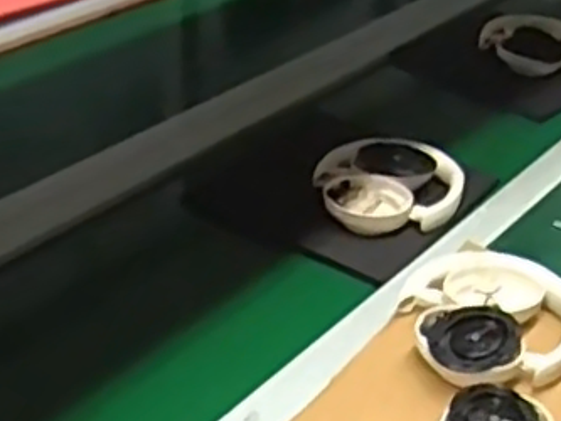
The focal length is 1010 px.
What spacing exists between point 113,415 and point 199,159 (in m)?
0.474

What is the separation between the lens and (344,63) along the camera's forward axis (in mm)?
1406

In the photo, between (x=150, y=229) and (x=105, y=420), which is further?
(x=150, y=229)

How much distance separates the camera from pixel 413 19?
1.641 meters

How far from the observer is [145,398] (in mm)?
844

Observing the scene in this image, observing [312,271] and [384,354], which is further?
[312,271]

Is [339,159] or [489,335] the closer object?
[489,335]

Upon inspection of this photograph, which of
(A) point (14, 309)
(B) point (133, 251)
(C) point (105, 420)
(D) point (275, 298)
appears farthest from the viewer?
(B) point (133, 251)

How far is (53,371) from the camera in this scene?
168.7 cm

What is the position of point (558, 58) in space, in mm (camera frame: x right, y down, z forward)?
(387, -212, 1370)

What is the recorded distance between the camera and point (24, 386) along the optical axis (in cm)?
165.2

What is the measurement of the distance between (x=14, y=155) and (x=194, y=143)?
0.428 m

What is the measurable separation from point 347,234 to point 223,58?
3.642 ft

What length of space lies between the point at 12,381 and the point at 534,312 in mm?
1006

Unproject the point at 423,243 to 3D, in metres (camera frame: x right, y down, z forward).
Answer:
(0.147, 0.034, 1.027)

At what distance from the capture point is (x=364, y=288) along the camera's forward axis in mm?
971

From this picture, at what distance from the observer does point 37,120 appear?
4.997 ft

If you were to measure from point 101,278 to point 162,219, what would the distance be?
5.53 inches

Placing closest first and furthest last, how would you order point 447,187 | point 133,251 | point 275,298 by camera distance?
point 275,298, point 447,187, point 133,251

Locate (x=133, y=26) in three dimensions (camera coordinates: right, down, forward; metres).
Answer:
(-0.224, -0.284, 1.568)

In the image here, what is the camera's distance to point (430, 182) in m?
1.088

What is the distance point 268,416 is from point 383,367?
10.7 centimetres

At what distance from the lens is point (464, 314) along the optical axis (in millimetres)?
860
